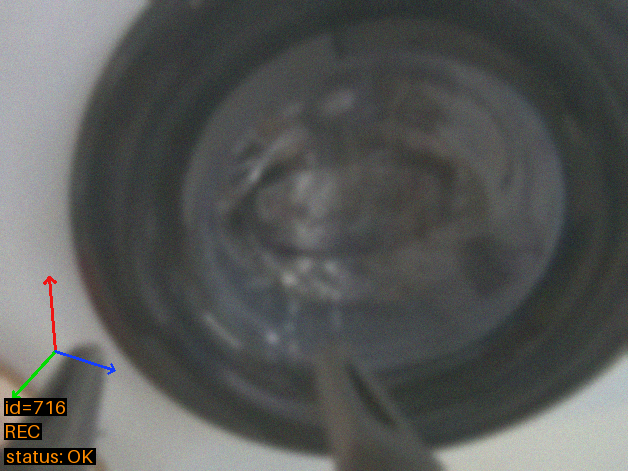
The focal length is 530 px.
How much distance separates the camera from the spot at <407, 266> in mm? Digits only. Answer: 521
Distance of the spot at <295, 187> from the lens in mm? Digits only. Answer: 477
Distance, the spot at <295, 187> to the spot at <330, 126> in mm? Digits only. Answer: 64
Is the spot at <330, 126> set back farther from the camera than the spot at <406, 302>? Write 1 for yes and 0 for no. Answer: 0
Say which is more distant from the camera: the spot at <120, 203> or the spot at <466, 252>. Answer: spot at <466, 252>
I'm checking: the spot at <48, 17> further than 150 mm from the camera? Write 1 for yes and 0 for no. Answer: 1
